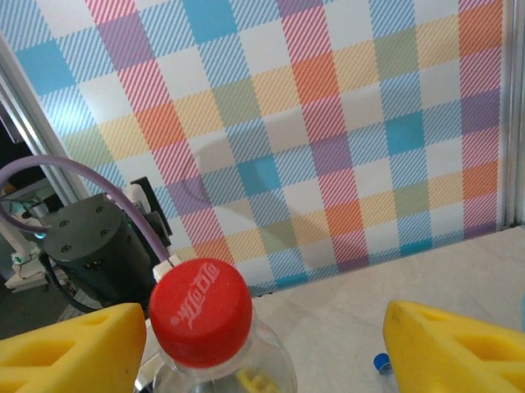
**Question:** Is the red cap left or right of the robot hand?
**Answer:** left

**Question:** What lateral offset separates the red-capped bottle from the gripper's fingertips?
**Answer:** left by 0.012 metres

